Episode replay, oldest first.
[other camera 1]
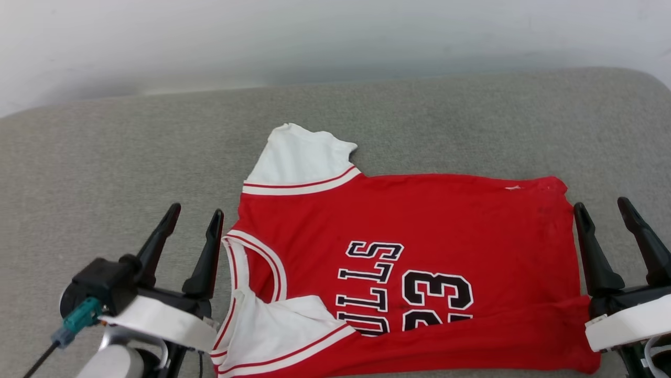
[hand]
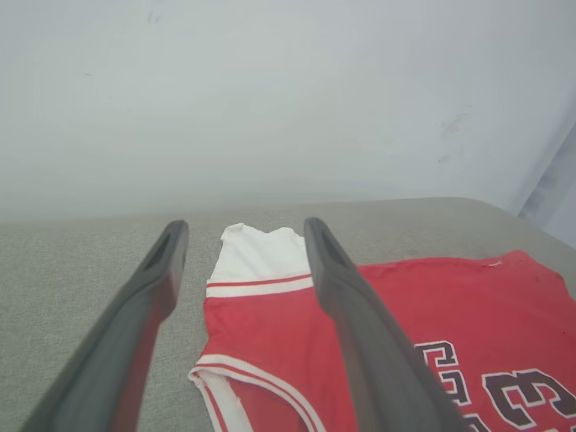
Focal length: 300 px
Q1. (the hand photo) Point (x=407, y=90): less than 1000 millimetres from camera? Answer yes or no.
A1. yes

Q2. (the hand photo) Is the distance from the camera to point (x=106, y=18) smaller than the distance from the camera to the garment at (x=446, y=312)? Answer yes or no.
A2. no

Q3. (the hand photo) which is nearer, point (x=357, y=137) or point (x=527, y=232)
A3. point (x=527, y=232)

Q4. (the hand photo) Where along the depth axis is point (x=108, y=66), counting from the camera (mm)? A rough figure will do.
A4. 443

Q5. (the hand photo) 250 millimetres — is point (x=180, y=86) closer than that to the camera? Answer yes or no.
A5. no

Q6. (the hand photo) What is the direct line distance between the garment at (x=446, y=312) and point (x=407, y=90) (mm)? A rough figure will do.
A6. 536

